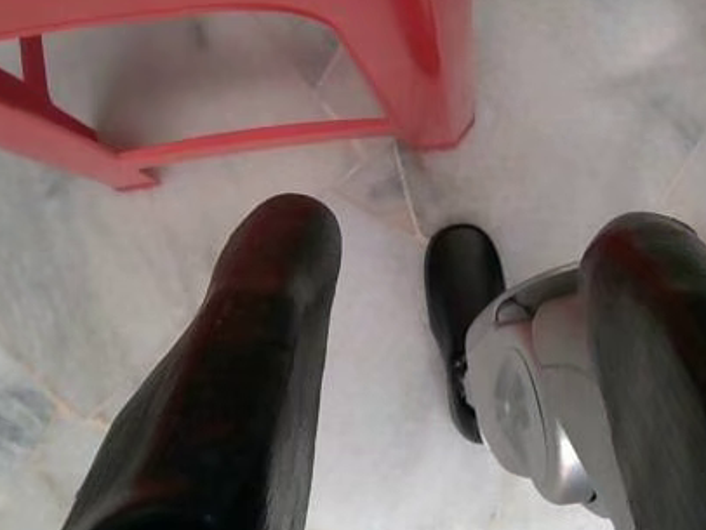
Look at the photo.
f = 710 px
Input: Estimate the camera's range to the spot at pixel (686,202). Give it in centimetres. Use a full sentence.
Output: The spot at pixel (686,202) is at a depth of 63 centimetres.
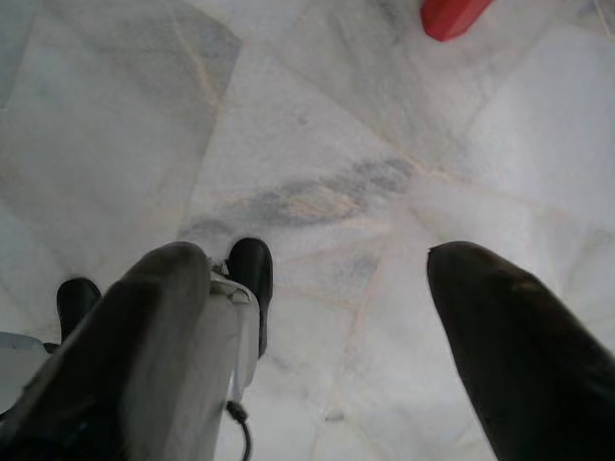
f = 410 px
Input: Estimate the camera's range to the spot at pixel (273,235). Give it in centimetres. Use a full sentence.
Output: The spot at pixel (273,235) is at a depth of 65 centimetres.
